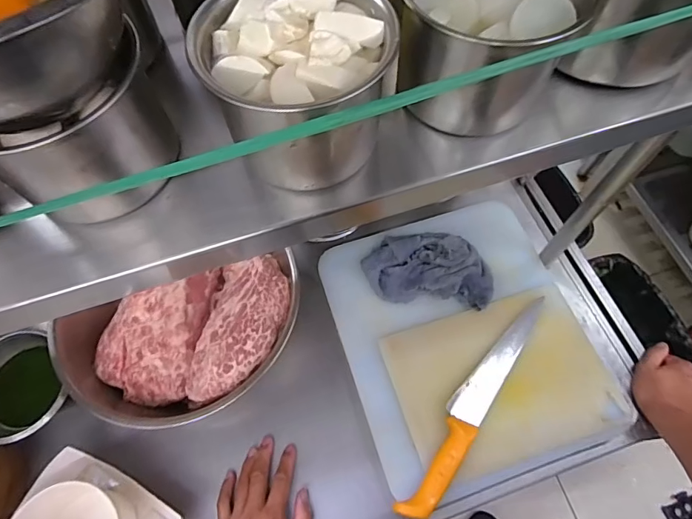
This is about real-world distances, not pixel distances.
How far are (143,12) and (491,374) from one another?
1.909 ft

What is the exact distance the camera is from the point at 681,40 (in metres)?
0.315

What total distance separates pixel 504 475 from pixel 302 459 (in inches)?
10.81

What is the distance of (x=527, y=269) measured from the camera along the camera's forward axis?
690 millimetres

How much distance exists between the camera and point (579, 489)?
1.339 metres

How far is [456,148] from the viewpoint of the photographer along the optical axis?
371 mm

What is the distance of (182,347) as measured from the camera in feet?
1.874

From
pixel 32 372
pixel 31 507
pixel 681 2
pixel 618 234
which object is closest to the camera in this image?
pixel 681 2

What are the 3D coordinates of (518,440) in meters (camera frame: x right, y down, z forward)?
(0.233, 0.244, 0.595)

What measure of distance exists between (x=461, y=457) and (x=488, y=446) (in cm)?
5.4

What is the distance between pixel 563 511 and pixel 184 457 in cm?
121.3

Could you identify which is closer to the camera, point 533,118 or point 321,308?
point 533,118

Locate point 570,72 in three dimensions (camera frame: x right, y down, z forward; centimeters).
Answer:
(17.9, -15.0, 34.5)

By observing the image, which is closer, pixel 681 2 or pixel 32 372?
pixel 681 2

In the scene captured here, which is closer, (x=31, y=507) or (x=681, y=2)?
(x=681, y=2)

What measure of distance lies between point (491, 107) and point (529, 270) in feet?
1.406

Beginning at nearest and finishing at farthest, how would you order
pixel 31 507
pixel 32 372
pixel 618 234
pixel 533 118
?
pixel 533 118, pixel 31 507, pixel 32 372, pixel 618 234

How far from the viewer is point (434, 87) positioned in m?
0.249

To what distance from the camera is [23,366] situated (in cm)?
63.2

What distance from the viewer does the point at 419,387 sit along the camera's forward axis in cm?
62.3

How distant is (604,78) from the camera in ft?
1.137

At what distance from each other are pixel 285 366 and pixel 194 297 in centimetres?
17.9

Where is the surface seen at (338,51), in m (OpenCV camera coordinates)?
(-0.004, -0.117, 0.243)
